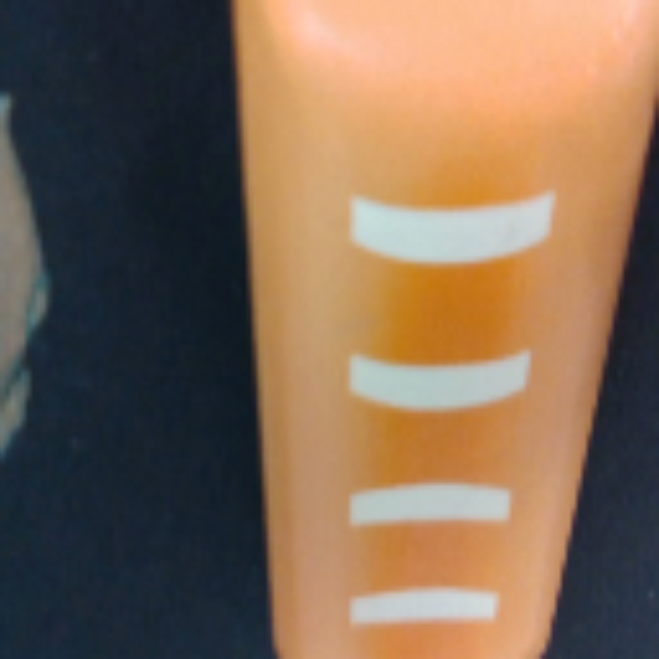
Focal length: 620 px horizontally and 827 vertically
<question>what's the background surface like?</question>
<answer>It's a plain, very dark navy or black surface.</answer>
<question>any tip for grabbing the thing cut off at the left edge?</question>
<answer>get it fully in view first</answer>
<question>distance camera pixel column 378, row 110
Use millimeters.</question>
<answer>About 62 millimeters</answer>
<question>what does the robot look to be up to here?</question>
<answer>possibly reaching toward something, unclear</answer>
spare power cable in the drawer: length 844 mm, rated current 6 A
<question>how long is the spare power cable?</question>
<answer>The spare power cable is 844 mm long.</answer>
